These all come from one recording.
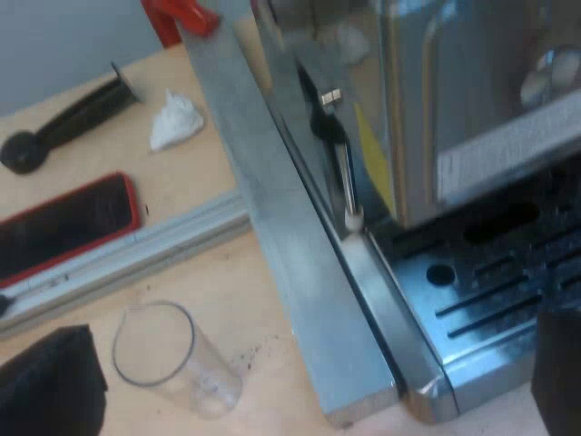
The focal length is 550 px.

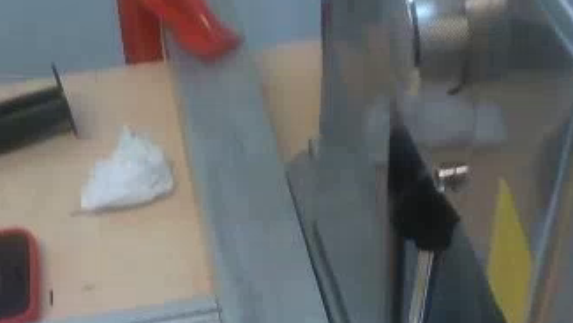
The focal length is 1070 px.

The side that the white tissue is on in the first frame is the left.
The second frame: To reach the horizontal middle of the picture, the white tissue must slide right.
